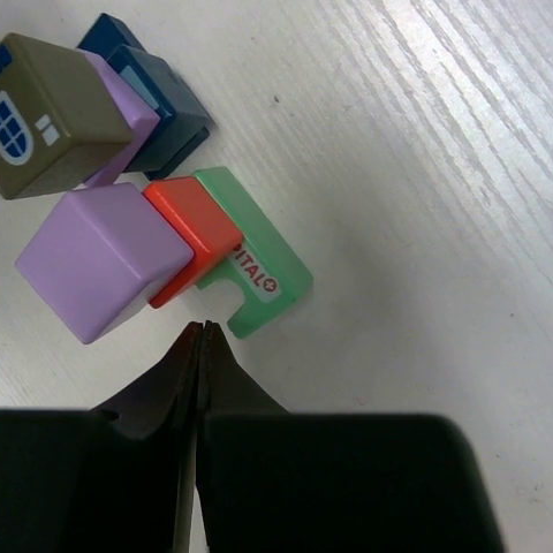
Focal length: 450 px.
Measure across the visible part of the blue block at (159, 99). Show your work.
Real size: about 4.4 cm
Endpoints: (152, 56), (173, 169)
Size in pixels = sqrt((173 - 152)^2 + (169 - 56)^2) = 115 px
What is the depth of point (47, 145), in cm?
10.7
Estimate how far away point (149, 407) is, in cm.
8.0
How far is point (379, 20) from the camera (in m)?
0.152
